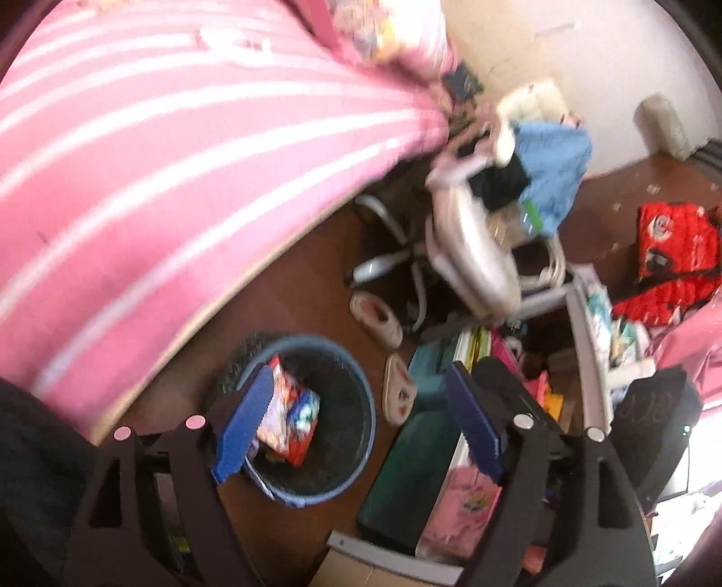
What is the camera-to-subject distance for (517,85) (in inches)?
40.83

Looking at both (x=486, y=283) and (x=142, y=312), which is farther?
(x=486, y=283)

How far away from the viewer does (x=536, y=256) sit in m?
0.972

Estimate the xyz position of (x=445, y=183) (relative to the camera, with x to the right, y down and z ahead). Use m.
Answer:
(0.237, -0.303, 0.692)

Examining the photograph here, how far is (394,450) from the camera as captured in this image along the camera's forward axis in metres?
0.854

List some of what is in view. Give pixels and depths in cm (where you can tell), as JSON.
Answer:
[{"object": "red bag", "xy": [677, 253]}, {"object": "round blue trash bin", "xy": [366, 434], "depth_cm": 46.5}, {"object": "colourful snack wrapper", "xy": [293, 420], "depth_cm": 48.2}, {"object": "cluttered shelf", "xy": [596, 343]}]

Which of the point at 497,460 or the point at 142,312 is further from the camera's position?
the point at 142,312

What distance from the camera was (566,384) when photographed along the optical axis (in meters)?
0.722

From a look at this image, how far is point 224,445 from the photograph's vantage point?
0.217 feet

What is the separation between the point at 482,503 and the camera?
1.441ft

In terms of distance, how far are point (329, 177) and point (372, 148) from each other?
152 mm

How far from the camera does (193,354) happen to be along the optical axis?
54.5 centimetres

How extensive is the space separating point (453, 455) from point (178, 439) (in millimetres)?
768

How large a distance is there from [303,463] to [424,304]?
76.7 centimetres

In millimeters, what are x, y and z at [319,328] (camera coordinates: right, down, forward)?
(-119, 105, 834)

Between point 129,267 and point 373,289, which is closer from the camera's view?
point 129,267

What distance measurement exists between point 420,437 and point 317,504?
406mm

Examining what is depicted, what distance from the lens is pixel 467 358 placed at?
904mm
